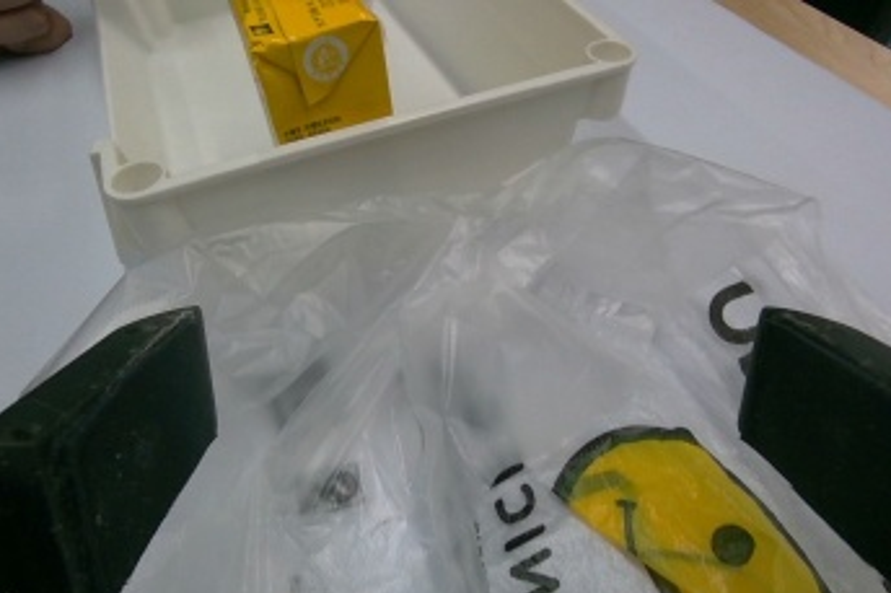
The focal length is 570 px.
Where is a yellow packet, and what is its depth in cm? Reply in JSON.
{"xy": [322, 73], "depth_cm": 17.7}
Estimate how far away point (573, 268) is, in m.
0.222
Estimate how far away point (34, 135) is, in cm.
32.8
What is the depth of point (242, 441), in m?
0.180
